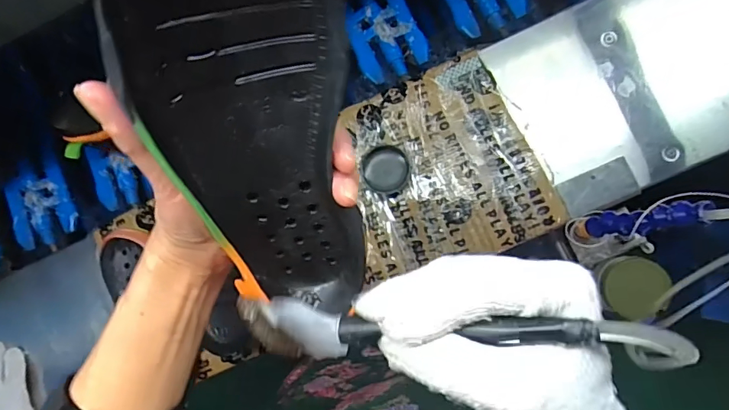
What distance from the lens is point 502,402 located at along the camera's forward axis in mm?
187

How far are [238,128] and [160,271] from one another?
0.337ft

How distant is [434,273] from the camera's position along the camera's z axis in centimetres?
21.6

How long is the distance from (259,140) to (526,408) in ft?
0.545

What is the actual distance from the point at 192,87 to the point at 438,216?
405 millimetres

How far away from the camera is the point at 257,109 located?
0.690ft

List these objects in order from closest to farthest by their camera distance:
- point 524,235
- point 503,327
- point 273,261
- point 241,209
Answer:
point 503,327 < point 241,209 < point 273,261 < point 524,235

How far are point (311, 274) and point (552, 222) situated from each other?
0.361 meters

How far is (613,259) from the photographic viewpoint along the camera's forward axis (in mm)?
575

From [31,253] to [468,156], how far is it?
639mm

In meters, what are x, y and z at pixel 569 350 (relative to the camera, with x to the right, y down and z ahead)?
(0.090, 0.064, 0.199)

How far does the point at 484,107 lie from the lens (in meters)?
0.567

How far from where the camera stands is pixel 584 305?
202 millimetres

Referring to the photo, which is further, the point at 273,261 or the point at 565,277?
the point at 273,261

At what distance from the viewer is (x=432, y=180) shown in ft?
1.853

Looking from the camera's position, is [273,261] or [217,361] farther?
[217,361]

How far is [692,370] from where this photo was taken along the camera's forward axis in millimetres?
911

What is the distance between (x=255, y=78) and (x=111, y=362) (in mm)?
182

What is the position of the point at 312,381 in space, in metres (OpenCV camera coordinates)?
(-0.063, 0.213, 0.550)

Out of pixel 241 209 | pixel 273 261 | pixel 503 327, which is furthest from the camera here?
pixel 273 261

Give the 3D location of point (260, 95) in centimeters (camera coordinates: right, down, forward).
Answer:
(-4.7, -5.0, 20.7)

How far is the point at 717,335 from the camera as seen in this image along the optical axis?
848 millimetres
